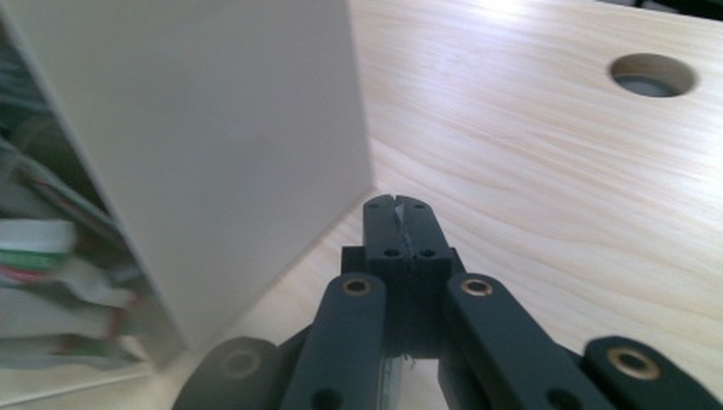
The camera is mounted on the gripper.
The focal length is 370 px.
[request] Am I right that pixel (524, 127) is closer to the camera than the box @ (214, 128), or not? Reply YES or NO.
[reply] NO.
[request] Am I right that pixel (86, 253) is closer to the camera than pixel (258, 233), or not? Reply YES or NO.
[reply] YES.
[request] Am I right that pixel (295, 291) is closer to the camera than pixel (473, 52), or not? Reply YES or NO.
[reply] YES.
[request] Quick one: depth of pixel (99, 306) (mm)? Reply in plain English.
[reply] Its depth is about 134 millimeters.
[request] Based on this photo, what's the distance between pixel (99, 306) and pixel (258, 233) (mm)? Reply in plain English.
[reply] Best guess: 63 millimeters.
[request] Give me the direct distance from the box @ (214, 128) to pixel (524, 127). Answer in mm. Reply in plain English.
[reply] I'd say 185 millimeters.
